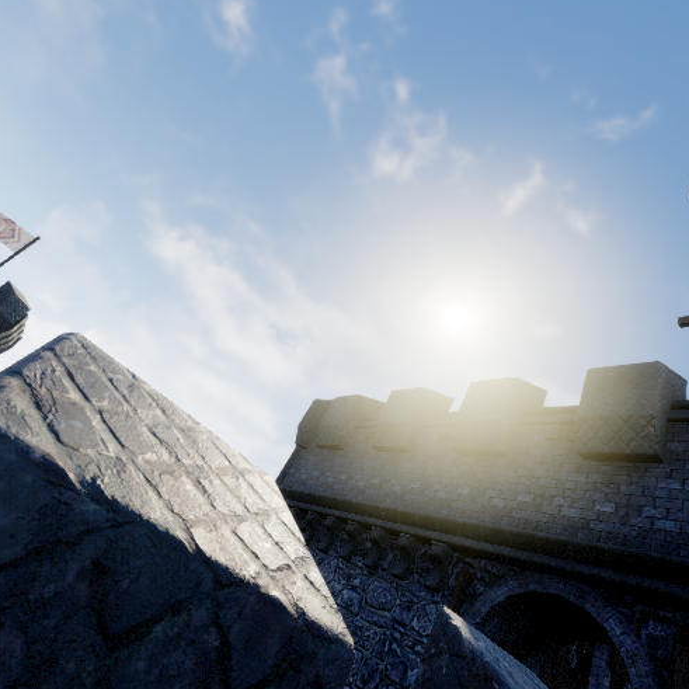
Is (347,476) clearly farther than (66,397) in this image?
Yes

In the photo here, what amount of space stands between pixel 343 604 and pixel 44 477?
37.0ft

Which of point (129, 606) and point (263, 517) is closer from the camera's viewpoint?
point (129, 606)

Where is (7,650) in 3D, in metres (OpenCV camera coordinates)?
(-0.69, 0.63, 1.03)

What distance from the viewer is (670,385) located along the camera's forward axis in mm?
7824

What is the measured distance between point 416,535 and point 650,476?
194 inches

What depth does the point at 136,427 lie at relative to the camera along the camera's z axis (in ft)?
5.71

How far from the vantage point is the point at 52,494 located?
1108mm

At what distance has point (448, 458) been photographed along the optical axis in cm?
1077

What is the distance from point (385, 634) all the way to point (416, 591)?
1012 mm

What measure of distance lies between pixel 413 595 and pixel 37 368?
32.3 feet

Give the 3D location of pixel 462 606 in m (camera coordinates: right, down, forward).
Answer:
(2.26, 4.93, 8.59)

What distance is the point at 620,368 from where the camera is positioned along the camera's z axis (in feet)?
27.1

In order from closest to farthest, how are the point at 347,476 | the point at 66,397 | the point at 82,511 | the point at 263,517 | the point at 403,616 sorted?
1. the point at 82,511
2. the point at 66,397
3. the point at 263,517
4. the point at 403,616
5. the point at 347,476

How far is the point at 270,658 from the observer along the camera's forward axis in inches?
52.7

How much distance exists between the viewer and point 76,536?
3.68ft

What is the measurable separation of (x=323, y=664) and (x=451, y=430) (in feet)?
33.8

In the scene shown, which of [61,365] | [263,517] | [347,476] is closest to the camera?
[61,365]

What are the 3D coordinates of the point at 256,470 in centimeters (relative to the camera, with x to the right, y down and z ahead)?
(-47, 69, 255)

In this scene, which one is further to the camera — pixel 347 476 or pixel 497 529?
pixel 347 476

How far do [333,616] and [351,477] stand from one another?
11.8 meters

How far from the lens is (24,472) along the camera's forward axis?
3.56 feet

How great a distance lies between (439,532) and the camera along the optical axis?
9682mm
